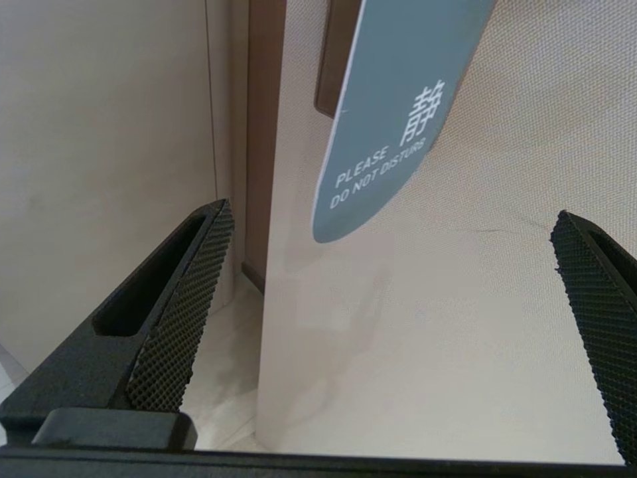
1. What's the distance to the surface at <515, 72> from the camera position in centimeters? Reply in plain English.
I'd say 19.6 centimeters.
2. Determine whether the surface at <508, 164> or the surface at <109, 183> is closer to the camera. Reply in plain English.
The surface at <508, 164>, I think.
3. The surface at <568, 50> further away than the surface at <477, 289>?
No.
4. Measure the surface at <508, 164> to the surface at <568, 50>, straight line. Use centimeters. Reply in plain English.
Estimated: 6.4 centimeters.
5. Which of the surface at <559, 300> or the surface at <410, 399> is the shorter distance from the camera? Reply in plain English.
the surface at <559, 300>
6. distance the surface at <477, 289> and the surface at <410, 399>
Use centimeters. Reply in plain English.
Roughly 20.1 centimeters.
